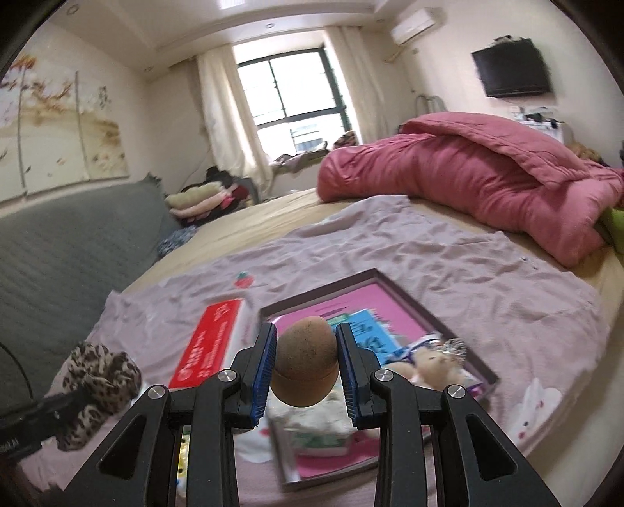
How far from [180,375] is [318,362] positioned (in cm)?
20.6

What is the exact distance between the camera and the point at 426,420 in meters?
0.06

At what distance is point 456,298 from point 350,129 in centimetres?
381.9

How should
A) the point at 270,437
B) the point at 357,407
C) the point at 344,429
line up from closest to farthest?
the point at 357,407, the point at 344,429, the point at 270,437

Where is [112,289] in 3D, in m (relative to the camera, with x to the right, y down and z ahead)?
(-0.832, 0.099, 0.771)

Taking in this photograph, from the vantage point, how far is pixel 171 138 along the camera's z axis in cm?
231.8

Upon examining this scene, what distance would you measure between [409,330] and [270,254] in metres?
0.49

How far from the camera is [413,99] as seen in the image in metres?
2.58

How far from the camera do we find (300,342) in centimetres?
10.6

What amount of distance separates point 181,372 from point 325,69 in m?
4.30

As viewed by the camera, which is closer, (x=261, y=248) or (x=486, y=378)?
(x=486, y=378)

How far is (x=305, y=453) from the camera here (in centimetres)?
17.4

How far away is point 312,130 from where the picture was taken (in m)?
3.33

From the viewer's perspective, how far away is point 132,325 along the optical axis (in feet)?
1.77

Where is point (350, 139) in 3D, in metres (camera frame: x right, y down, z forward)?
(0.546, -1.656, 2.788)

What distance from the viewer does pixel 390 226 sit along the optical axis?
65.1cm

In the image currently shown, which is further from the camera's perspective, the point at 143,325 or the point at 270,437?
the point at 143,325

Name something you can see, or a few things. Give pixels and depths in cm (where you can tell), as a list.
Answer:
- dark-framed pink tray (397,296): 36.5 cm
- rolled pink duvet (487,183): 44.8 cm
- small teddy bear (433,367): 18.0 cm
- brown egg-shaped sponge (306,360): 10.4 cm
- scrunchie (97,383)
